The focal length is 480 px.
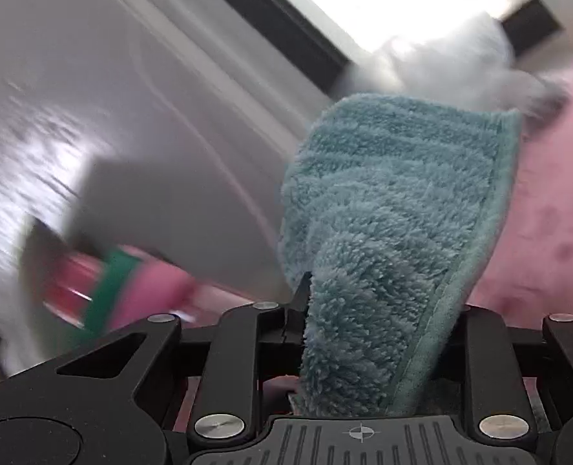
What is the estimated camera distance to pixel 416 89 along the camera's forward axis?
1.133 feet

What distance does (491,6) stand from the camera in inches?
17.41

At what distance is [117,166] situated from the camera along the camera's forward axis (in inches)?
26.62

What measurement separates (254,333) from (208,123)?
18.77 inches

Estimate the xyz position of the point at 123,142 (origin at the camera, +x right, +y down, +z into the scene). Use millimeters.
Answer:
(-229, -118, 633)

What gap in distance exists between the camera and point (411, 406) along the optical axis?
0.296 feet

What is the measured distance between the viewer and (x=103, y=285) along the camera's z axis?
18.4 cm

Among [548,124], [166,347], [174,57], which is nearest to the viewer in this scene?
[166,347]

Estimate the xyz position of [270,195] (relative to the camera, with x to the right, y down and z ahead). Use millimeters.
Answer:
(-20, -44, 581)

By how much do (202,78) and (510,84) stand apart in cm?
32.5

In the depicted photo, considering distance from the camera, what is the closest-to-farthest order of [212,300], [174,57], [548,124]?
[212,300]
[548,124]
[174,57]

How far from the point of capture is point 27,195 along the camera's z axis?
0.864 m

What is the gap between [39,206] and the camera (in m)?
0.872

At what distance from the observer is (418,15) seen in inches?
19.26

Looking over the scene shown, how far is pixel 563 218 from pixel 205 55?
0.410 m

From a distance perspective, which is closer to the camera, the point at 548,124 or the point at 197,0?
the point at 548,124

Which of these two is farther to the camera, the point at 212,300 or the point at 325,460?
the point at 212,300

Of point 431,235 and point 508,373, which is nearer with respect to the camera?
point 508,373

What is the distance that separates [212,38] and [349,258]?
1.575 feet

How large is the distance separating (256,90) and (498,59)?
289mm

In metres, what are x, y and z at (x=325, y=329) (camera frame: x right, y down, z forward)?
(0.007, 0.019, 0.094)

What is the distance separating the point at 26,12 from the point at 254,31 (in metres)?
0.329

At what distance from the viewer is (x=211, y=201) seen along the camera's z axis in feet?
2.090
